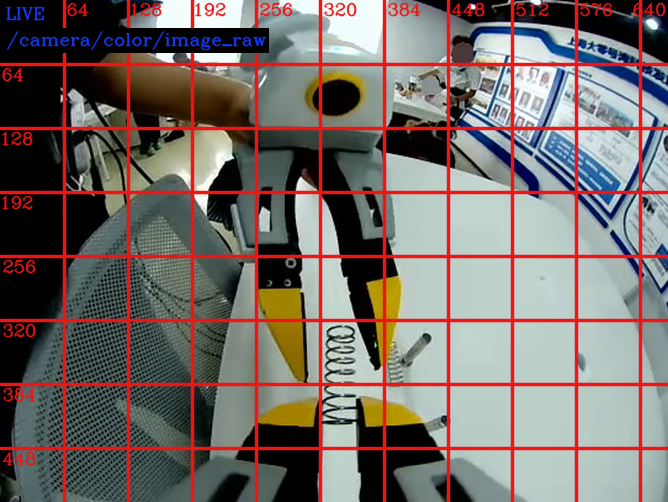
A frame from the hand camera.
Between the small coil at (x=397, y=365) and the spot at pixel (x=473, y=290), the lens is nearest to the small coil at (x=397, y=365).
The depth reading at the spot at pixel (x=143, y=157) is 245 cm.
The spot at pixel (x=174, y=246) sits 26 cm from the camera.
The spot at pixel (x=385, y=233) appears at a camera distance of 14 cm.
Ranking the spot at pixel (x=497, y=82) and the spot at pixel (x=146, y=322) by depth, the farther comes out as the spot at pixel (x=497, y=82).
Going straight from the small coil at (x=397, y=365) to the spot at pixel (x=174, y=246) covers 29 cm.
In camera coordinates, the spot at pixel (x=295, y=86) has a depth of 10 cm.
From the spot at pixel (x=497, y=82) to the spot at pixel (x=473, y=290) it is 381 cm.
